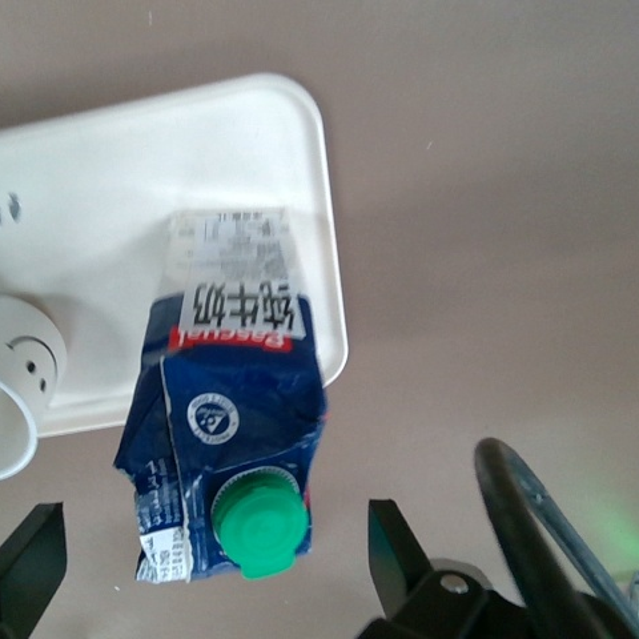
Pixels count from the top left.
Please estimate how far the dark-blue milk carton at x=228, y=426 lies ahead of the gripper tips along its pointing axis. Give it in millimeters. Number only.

8

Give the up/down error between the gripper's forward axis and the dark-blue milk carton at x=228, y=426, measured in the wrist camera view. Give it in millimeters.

25 up

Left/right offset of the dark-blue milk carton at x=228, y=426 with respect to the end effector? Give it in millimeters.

4 right

